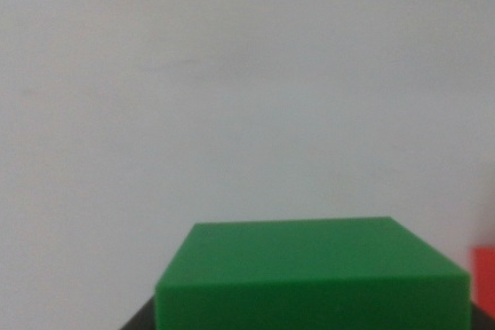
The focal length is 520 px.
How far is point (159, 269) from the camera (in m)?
0.254
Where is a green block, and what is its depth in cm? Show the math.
Position in the image: (314, 307)
Endpoints: (156, 307), (469, 307)
Size in the image = 469 - 156 = 313 px
True size ~ 5.6 cm
Distance = focal length * true size / size in the image = 520 * 5.6 / 313 = 9.3 cm
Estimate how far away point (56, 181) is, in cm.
24.7
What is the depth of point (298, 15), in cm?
27.7
